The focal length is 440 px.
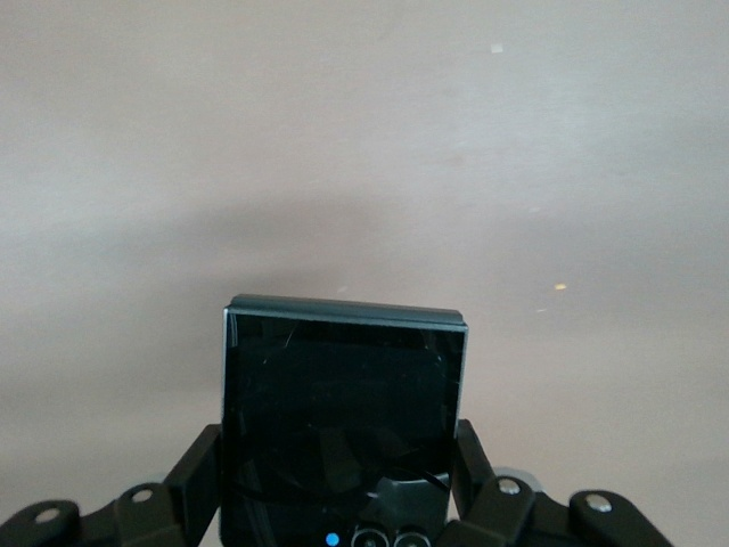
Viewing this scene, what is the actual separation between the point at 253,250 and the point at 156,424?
0.170m

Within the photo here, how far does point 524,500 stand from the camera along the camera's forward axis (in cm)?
10.3

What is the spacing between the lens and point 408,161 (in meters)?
0.314

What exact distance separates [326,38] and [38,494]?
437 mm

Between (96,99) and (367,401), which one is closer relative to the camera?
(367,401)

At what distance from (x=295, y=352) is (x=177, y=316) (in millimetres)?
246

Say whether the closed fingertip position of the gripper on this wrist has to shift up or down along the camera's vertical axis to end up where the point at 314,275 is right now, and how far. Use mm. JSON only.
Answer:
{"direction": "up", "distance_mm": 60}

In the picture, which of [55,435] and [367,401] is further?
[55,435]

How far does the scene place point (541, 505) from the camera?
0.106 meters

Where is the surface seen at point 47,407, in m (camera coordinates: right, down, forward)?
(-0.262, 0.108, 0.357)

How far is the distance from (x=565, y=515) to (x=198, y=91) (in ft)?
1.047

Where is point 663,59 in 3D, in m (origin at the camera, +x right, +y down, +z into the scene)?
(0.202, -0.147, 0.298)

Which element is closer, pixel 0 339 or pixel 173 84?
pixel 173 84

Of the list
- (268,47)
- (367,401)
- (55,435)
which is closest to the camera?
(367,401)

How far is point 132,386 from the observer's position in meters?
0.353

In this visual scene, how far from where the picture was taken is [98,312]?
340mm

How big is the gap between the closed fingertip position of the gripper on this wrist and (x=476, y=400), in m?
0.217

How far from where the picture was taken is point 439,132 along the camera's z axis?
310mm

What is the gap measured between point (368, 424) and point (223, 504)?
53 millimetres

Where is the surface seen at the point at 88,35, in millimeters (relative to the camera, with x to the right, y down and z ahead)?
(-190, -163, 298)

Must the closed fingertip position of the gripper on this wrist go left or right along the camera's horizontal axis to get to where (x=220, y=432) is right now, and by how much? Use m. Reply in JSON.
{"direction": "left", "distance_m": 0.037}

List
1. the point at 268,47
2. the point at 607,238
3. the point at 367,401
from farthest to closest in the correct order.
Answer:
the point at 607,238, the point at 268,47, the point at 367,401

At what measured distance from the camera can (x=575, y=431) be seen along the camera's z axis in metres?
0.358

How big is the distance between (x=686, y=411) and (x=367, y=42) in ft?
1.238

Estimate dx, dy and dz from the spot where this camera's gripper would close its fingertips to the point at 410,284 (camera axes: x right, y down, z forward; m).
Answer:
(0.043, -0.053, 0.170)

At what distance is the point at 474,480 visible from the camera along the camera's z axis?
4.59 inches

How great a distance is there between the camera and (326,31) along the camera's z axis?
0.296 meters
